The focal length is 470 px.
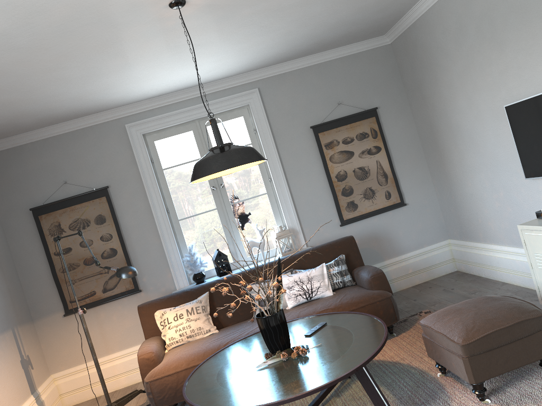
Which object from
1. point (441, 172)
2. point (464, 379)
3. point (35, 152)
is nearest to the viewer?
point (464, 379)

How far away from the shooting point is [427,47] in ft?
14.9

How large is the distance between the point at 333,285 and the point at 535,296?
5.42 ft

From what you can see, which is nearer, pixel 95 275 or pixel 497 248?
pixel 497 248

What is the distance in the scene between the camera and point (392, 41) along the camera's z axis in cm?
518

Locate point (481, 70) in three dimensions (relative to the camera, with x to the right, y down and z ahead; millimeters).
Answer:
(1744, -1071, 3880)

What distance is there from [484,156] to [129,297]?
3.69 metres

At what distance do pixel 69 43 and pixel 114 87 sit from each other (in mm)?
1146

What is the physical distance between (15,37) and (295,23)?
2118 millimetres

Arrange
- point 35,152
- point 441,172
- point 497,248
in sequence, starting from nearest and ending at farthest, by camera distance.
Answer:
point 497,248 → point 35,152 → point 441,172

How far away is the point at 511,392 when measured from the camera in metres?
2.61

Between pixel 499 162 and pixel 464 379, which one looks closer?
pixel 464 379

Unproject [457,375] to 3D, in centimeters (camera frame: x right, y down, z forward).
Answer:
(106, 100, 267)

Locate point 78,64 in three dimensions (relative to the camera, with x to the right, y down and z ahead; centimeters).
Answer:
(-137, -96, 335)

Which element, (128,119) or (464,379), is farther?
(128,119)

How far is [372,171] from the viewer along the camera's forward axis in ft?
16.9

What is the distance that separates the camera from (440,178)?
508 cm

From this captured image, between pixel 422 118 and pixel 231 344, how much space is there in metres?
3.19

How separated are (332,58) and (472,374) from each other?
3.64 meters

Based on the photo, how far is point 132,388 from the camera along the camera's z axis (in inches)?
184

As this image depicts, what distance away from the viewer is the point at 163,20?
120 inches

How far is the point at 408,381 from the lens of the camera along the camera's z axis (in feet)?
10.1

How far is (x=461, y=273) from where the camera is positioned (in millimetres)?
5096
